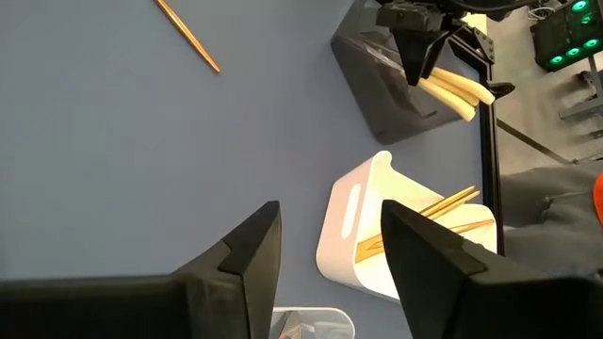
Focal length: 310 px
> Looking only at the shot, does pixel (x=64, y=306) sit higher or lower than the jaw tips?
Lower.
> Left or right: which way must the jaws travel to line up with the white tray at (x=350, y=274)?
Right.
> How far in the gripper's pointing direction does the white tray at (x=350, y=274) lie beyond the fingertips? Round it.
5 in.
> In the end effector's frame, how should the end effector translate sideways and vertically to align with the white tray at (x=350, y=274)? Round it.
1 in right, then 5 in down.
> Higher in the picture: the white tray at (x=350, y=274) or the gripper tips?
The gripper tips.
